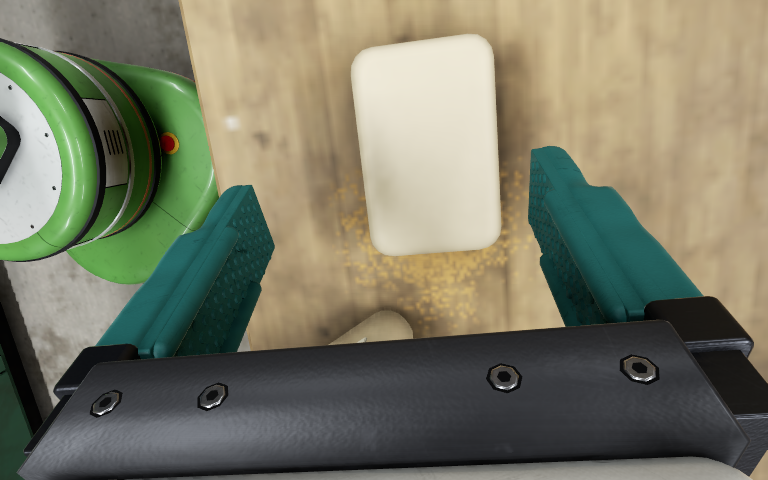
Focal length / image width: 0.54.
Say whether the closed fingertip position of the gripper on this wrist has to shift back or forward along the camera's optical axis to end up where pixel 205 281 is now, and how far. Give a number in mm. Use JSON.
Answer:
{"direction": "back", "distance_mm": 43}

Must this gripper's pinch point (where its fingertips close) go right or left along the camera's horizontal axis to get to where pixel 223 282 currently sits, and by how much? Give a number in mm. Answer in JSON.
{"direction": "left", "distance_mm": 49}

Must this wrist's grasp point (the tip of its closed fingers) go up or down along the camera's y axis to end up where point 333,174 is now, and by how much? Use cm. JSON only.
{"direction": "up", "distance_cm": 2.9}

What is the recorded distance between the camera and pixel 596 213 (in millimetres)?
103

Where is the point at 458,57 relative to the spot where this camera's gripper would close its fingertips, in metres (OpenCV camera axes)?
(0.033, -0.074, 0.053)

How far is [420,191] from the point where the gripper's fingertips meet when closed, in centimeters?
7.4

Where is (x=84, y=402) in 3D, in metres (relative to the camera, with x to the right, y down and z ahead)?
(-0.047, 0.026, 0.068)

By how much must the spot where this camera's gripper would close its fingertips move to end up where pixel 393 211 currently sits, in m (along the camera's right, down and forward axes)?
(0.002, -0.002, 0.075)

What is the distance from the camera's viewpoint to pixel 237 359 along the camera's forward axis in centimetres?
7.0

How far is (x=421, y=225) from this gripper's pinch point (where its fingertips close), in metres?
0.08

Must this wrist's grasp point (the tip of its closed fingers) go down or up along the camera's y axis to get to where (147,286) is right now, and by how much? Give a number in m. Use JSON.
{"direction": "down", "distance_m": 0.025}

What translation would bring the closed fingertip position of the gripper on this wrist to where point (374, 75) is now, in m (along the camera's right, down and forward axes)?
(-0.007, -0.068, 0.058)

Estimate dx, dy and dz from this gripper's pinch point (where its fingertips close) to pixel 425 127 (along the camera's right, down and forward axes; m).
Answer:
(0.018, -0.043, 0.062)

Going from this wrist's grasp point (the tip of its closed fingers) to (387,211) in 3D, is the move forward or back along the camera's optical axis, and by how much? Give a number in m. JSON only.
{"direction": "forward", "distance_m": 0.075}

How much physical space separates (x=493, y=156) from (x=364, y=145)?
6.6 cm

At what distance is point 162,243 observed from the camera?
3.303ft

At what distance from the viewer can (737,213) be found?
26.0cm

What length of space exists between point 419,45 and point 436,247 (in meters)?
0.10

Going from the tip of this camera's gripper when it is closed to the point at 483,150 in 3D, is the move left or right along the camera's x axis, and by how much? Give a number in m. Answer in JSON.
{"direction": "right", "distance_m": 0.047}

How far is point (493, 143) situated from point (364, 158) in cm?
6.6
